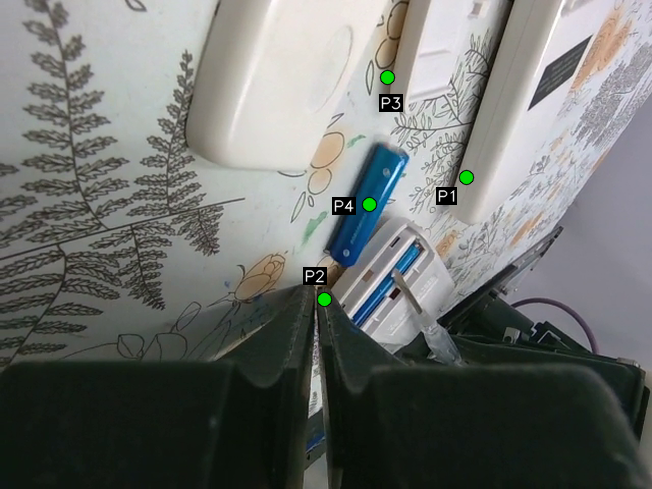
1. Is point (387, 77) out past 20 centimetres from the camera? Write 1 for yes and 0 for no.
0
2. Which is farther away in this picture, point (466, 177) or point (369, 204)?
It would be point (466, 177).
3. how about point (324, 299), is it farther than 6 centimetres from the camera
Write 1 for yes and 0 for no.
1
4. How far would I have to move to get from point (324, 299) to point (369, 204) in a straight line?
3.5 centimetres or so.
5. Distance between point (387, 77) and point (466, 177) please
Roughly 8.3 centimetres in a straight line.
